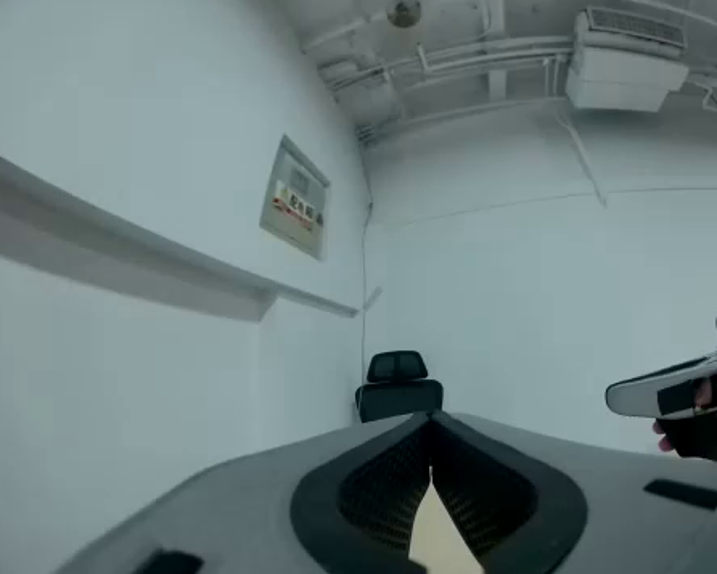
Checking: how far is the spot at pixel (383, 214) from my camera right now? [centimeters] Roughly is fine. Tell me briefly.
186cm or so.
At what distance from the camera does the spot at pixel (262, 293) appear? [centimeters] Roughly is fine. Tell me briefly.
115cm.
Is the spot at pixel (560, 322) farther from the camera than the spot at pixel (508, 280), or is it the other way around? Answer in a sentence.
The spot at pixel (508, 280) is the farther one.
Checking: how far is the spot at pixel (262, 293) from the spot at pixel (343, 359)? [centimeters] Roughly is fine. Answer in a sentence.
The distance is about 62cm.
Looking at this photo, is the spot at pixel (343, 359) farther from the camera than the spot at pixel (227, 227)? Write 1 for yes and 0 for no.
1
